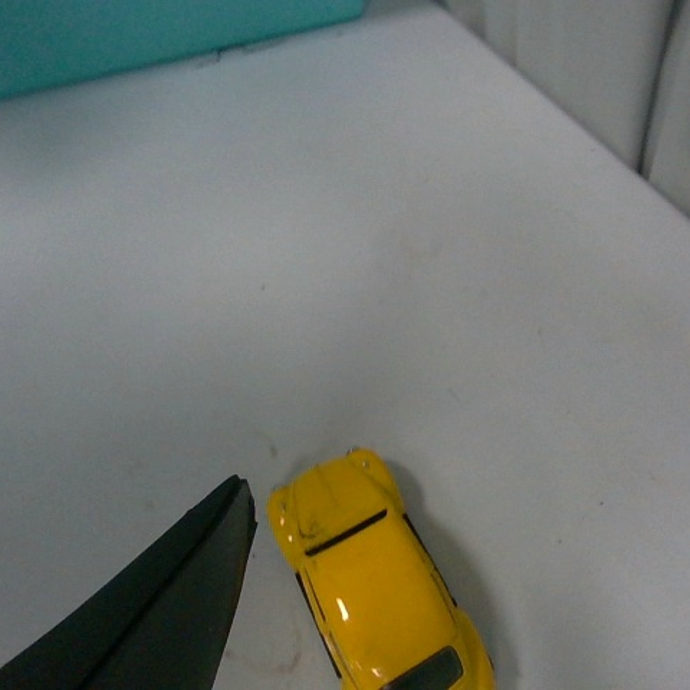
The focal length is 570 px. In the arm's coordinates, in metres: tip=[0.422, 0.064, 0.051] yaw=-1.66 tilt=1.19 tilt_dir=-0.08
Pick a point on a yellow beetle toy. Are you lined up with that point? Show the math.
Yellow beetle toy: pixel (373, 578)
Spot straight below the gripper: (437, 611)
Offset right in the picture: about -0.020 m
Offset up in the picture: about 0.009 m
Picture right, in the arm's axes = (cos(yaw), sin(yaw)) = (cos(-1.66), sin(-1.66)) = (-0.089, -0.996)
Picture up, in the arm's axes = (-sin(yaw), cos(yaw)) = (0.996, -0.089)
Move = offset right * picture right + offset up * picture up = -0.020 * (-0.089, -0.996) + 0.009 * (0.996, -0.089) = (0.011, 0.019) m
Target = tip + move = (0.422, 0.064) + (0.011, 0.019) = (0.433, 0.083) m
Distance to move = sqrt(0.011^2 + 0.019^2) = 0.022 m
Lined up (within 0.02 m)? 0.022 >= 0.02, so no
